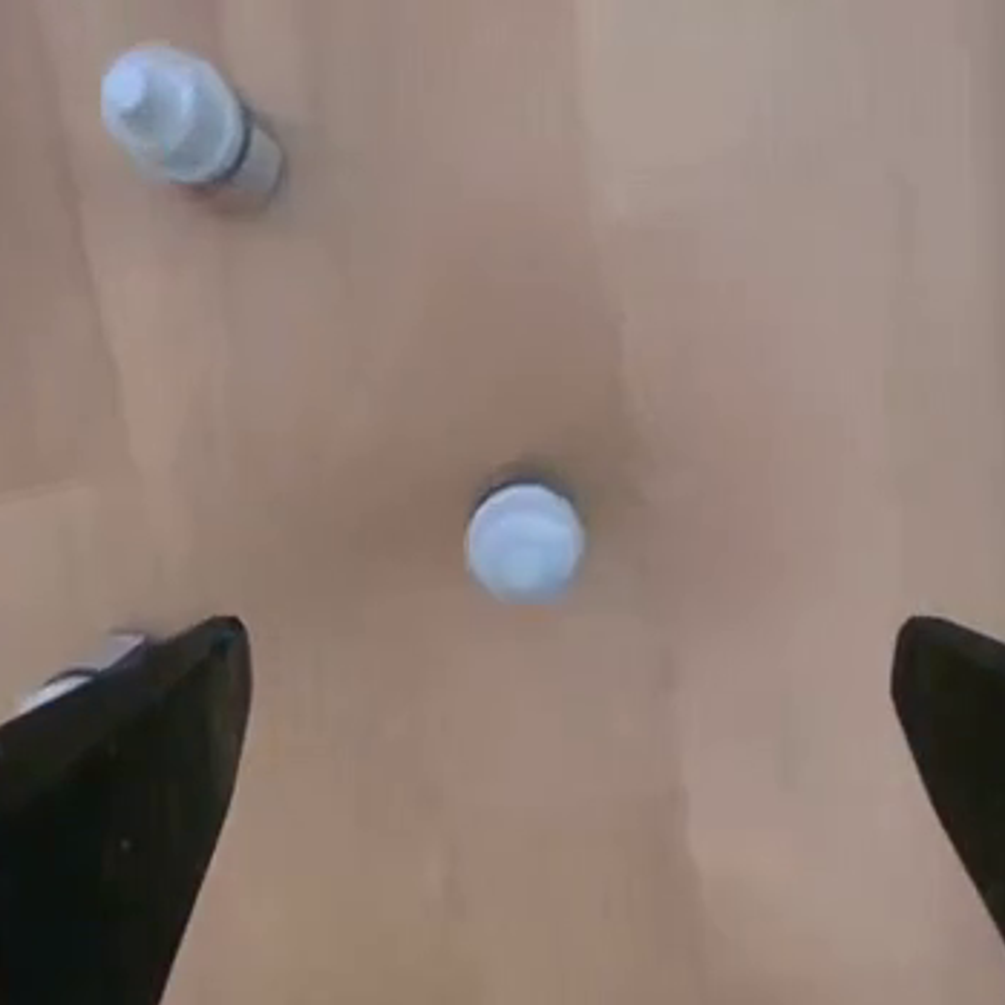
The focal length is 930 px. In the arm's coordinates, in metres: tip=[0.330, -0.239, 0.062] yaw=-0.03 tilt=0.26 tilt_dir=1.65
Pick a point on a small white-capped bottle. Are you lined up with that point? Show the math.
Small white-capped bottle: pixel (522, 542)
Spot straight below the gripper: (545, 617)
Gap right in the picture ≈ -0.003 m
Gap up in the picture ≈ 0.011 m
Picture right, in the arm's axes = (cos(yaw), sin(yaw)) = (cos(-0.03), sin(-0.03)) = (1.000, -0.030)
Picture up, in the arm's axes = (-sin(yaw), cos(yaw)) = (0.030, 1.000)
Move = gap right * picture right + gap up * picture up = -0.003 * (1.000, -0.030) + 0.011 * (0.030, 1.000) = (-0.003, 0.011) m
New position = tip + move = (0.330, -0.239) + (-0.003, 0.011) = (0.327, -0.228) m
Length of the move = sqrt((-0.003)^2 + 0.011^2) = 0.011 m
Lined up (within 0.02 m)? 0.011 < 0.02, so yes
